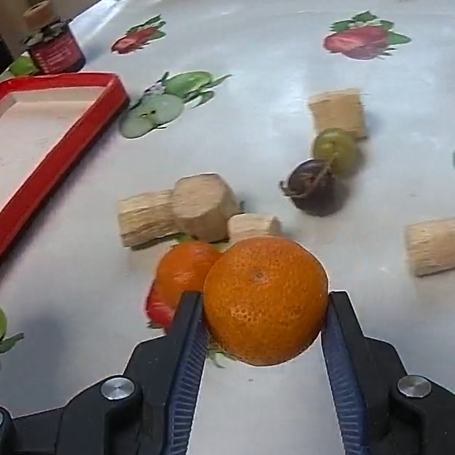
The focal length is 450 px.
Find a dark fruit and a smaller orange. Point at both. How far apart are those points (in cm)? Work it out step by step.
Dark fruit: pixel (312, 185), depth: about 22.1 cm
Smaller orange: pixel (183, 267), depth: about 19.9 cm
Gap across the image: about 7.1 cm
Depth gap = 22.1 - 19.9 = 2.2 cm
Distance = sqrt(gap across the image^2 + depth gap^2) = sqrt(7.1^2 + 2.2^2) = 7.4 cm
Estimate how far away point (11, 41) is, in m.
1.75
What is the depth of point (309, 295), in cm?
10.9
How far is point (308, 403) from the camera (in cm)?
17.1
